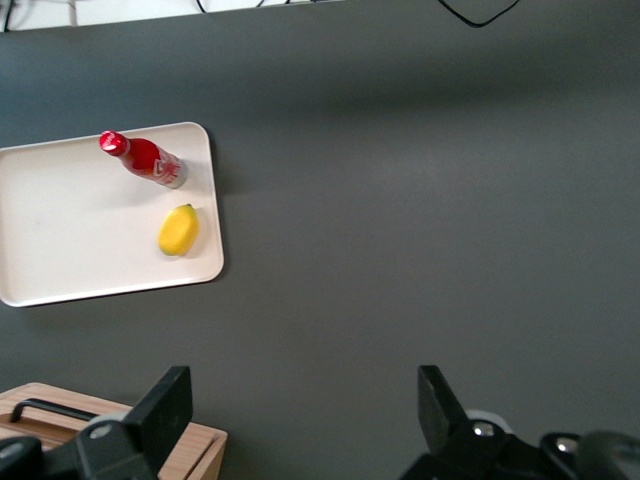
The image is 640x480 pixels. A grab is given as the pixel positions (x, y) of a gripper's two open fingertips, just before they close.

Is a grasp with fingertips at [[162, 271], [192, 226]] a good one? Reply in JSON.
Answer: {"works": false, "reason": "finger_hits_object"}

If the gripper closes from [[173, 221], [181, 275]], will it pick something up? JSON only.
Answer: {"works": false, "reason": "finger_hits_object"}

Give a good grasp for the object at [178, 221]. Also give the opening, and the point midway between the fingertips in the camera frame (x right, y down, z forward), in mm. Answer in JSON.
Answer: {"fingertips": [[158, 227], [205, 238]], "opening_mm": 80, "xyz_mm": [-231, -12, 624]}

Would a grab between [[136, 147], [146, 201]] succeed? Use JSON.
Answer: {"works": false, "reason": "finger_hits_object"}

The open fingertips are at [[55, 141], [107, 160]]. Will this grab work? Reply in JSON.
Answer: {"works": false, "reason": "finger_hits_object"}

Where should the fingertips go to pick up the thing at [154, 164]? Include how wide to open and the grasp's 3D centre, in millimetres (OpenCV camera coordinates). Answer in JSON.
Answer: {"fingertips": [[111, 176], [146, 129]], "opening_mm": 77, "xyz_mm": [-258, -116, 506]}

